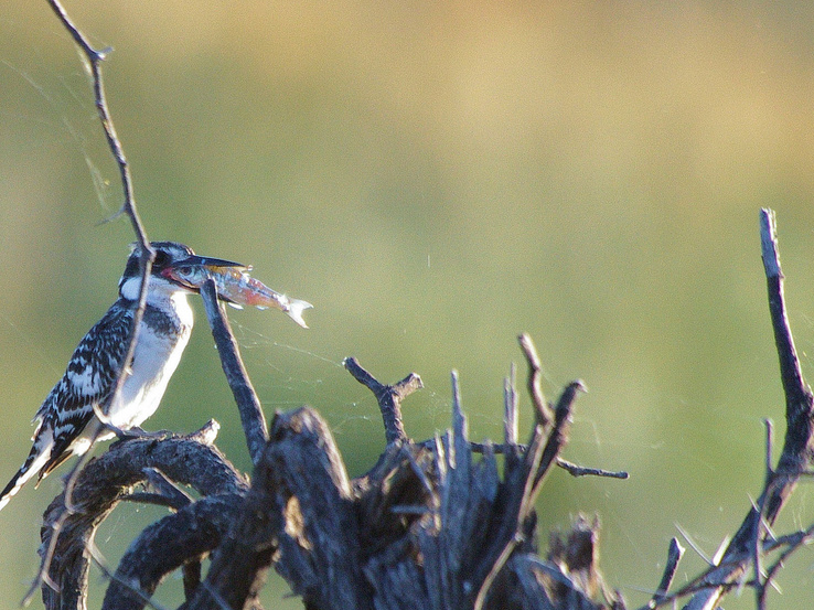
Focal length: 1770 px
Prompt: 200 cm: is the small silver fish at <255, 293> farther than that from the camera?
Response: No.

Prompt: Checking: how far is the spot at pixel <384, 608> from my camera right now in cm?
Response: 74.9

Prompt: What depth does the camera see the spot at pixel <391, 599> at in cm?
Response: 74.9

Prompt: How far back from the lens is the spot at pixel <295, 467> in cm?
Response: 75.5

